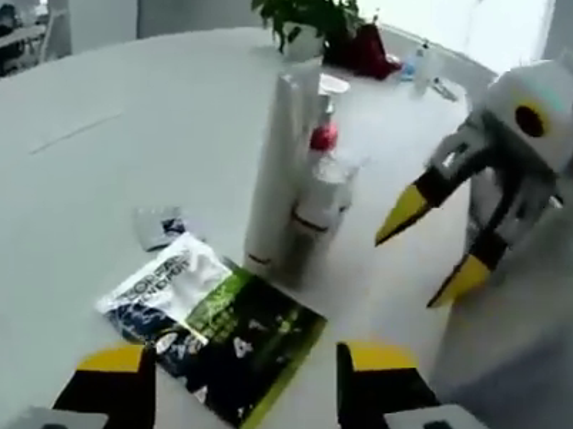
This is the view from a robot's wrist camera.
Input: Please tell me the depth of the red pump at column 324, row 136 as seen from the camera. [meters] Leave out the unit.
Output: 0.215
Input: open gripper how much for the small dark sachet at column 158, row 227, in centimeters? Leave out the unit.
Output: 5.4
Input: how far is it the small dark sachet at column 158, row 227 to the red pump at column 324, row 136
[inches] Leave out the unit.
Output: 7.3
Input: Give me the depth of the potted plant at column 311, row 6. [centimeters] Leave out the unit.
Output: 75.4
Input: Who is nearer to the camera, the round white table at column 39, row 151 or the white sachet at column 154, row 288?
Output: white sachet
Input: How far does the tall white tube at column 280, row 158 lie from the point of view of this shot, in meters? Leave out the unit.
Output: 0.180
